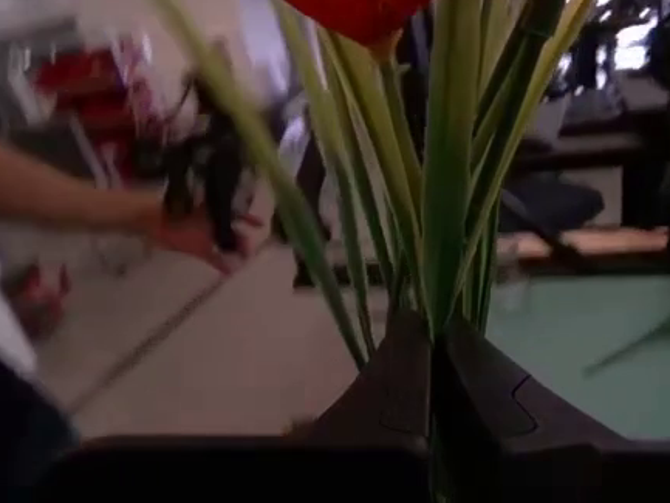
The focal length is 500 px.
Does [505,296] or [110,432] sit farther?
[110,432]

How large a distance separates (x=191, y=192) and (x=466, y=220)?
1.885ft

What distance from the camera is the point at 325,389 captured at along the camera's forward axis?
80.00 inches

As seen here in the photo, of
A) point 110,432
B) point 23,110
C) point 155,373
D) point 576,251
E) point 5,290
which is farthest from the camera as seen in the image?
point 23,110

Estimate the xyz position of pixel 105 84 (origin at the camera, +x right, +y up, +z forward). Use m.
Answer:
(-1.849, 1.364, 4.258)

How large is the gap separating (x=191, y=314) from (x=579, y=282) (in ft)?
8.13

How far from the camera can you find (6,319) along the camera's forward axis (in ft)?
8.53

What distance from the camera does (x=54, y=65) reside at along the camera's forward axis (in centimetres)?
416.3

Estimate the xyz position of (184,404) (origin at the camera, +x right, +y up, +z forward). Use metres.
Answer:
(-0.618, -0.639, 2.170)

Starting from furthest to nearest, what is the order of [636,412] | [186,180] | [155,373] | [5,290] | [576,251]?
[5,290]
[155,373]
[576,251]
[186,180]
[636,412]

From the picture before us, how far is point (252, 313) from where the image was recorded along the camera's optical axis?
108.06 inches

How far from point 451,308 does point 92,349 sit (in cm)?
297.1

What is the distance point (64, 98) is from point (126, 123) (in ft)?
1.55

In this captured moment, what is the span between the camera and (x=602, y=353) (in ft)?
1.89

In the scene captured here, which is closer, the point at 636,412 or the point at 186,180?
the point at 636,412

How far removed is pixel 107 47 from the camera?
170.95 inches

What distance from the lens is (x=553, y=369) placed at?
575mm

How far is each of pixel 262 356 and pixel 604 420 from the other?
6.507 ft

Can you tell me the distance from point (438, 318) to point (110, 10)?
16.727ft

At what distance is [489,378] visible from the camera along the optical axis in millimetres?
73

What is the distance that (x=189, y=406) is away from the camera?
84.74 inches

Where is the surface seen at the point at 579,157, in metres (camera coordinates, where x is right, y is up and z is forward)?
(0.579, 0.223, 1.136)

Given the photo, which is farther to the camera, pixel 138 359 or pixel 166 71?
pixel 166 71
